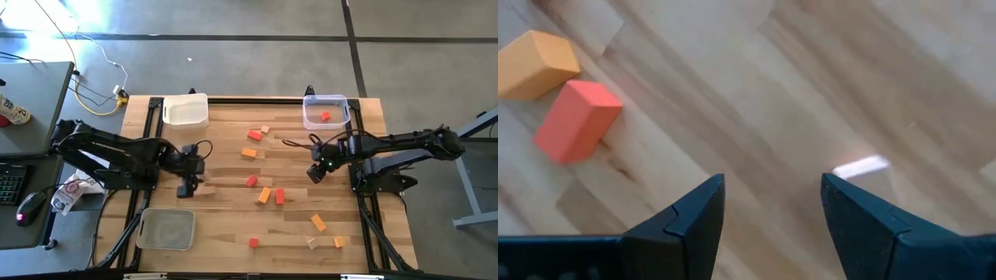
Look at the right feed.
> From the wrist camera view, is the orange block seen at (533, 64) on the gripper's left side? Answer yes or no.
yes
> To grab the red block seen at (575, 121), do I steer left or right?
Left.
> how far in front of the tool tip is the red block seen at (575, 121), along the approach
I'd say 3.1 in.
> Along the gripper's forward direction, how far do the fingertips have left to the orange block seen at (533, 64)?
I'd say 3.8 in.
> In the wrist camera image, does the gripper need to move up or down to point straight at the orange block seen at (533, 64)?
Up, as the camera sees it.
